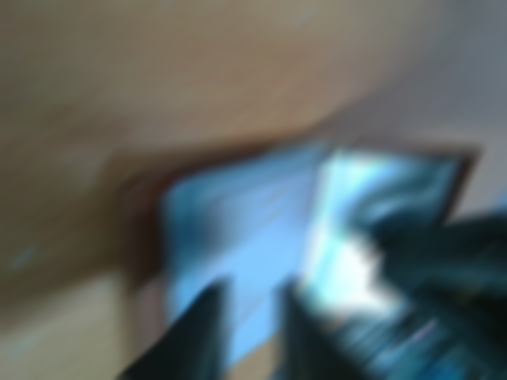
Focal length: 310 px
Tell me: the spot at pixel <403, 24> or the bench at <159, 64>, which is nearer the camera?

The bench at <159, 64>

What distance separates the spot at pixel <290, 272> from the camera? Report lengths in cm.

Roughly 14.3 cm

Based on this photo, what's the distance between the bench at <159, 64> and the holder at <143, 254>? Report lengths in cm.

Roughly 5.6 cm

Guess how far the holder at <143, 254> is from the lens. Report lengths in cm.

Roughly 9.6 cm

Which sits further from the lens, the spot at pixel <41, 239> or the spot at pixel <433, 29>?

The spot at pixel <433, 29>

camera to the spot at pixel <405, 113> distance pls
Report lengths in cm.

Roughly 19.1 cm

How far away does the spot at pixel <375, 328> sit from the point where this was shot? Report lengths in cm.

Roughly 32.6 cm

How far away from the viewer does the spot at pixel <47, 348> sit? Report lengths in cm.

Roughly 9.2 cm

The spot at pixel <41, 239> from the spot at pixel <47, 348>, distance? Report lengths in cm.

Roughly 3.8 cm

